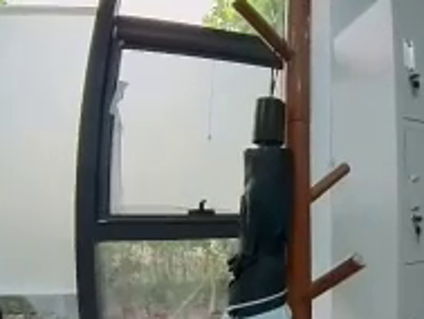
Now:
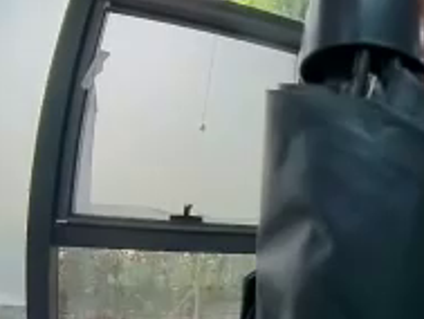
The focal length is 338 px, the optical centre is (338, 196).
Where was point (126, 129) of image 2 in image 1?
[148, 143]
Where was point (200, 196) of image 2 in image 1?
[212, 192]
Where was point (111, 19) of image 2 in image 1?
[125, 54]
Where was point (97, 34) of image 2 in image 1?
[116, 68]
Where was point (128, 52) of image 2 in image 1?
[143, 80]
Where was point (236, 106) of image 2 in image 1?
[235, 117]
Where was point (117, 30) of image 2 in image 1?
[132, 63]
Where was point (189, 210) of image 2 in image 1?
[203, 204]
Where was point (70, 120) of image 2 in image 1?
[102, 140]
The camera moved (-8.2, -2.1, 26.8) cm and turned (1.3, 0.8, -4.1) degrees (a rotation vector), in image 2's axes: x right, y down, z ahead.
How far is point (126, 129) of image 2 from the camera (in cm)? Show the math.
Same point in image 1: (148, 143)
Lens distortion: too large to triangulate
Estimated depth: about 101.4 cm
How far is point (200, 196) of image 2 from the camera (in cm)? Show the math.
Same point in image 1: (212, 192)
Lens distortion: too large to triangulate
Estimated depth: about 113.6 cm
